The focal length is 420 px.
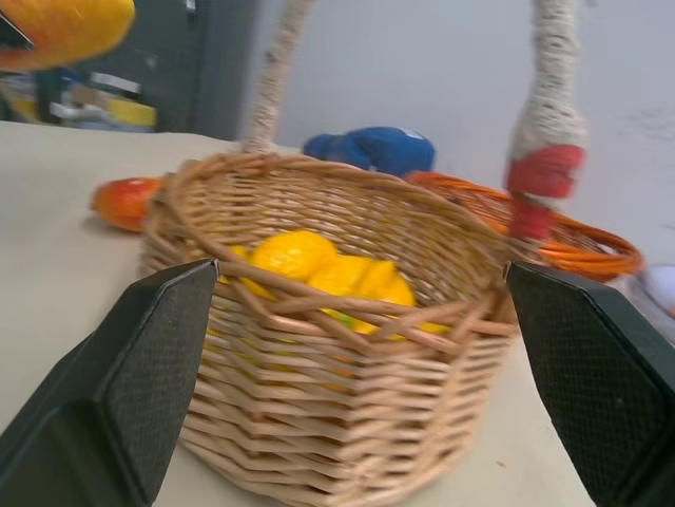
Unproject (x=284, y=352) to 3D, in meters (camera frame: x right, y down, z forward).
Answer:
(-0.017, 0.034, 0.144)

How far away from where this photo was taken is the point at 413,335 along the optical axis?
14.1cm

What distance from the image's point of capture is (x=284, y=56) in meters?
0.250

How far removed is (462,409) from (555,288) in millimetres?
112

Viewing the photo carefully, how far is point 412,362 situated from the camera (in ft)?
0.477

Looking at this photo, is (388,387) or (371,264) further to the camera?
(371,264)

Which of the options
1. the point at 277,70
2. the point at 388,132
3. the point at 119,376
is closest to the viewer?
the point at 119,376

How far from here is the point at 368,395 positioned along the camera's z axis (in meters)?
0.148

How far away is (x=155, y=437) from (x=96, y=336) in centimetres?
1.9

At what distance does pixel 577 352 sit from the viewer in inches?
2.83

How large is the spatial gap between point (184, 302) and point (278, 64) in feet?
0.695

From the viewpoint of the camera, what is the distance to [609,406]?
64 millimetres

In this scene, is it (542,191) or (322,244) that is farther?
(322,244)

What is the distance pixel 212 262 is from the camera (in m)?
0.099

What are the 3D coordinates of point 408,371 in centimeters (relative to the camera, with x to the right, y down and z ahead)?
(2.6, 4.1, 14.6)

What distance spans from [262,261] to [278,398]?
13.0 centimetres

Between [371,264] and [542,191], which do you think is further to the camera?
[371,264]

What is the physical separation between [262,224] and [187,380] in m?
0.231

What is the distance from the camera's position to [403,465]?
169 millimetres

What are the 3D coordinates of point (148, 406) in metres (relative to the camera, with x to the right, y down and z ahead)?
(-0.029, 0.024, 0.064)

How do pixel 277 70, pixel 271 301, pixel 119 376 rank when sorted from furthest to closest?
pixel 277 70, pixel 271 301, pixel 119 376

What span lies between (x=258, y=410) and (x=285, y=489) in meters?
0.040

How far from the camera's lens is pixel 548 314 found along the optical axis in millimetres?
82
